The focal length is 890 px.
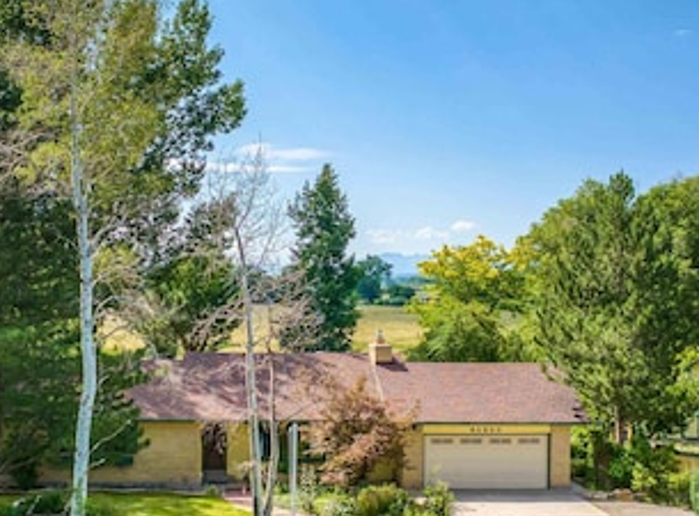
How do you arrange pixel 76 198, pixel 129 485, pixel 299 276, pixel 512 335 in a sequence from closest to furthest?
pixel 76 198, pixel 299 276, pixel 129 485, pixel 512 335

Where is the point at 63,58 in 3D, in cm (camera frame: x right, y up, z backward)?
(-656, 454, -2016)

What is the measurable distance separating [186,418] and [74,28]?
16221 millimetres

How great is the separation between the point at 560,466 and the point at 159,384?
51.5 feet

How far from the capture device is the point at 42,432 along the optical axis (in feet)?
79.2

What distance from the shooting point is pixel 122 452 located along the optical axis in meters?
29.6

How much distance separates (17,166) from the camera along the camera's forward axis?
21312 millimetres

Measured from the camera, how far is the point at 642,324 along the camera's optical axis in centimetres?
3392

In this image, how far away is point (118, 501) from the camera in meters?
29.3

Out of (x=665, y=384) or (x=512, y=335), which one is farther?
(x=512, y=335)

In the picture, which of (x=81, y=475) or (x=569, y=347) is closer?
(x=81, y=475)

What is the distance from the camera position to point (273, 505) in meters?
28.5

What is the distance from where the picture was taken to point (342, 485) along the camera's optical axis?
3005cm

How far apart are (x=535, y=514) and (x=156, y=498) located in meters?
12.8

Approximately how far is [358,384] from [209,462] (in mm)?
7696

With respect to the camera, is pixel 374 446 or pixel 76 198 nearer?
pixel 76 198

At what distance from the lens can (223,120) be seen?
138 ft

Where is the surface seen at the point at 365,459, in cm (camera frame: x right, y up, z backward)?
(50, -676, -2973)

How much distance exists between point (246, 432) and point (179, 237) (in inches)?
498

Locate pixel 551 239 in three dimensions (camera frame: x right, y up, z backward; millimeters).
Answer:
(11886, 1030, -54438)

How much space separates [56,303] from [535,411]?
18.8m

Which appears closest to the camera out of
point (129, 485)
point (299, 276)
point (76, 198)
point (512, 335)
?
point (76, 198)

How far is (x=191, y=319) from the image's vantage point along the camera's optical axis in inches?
1725
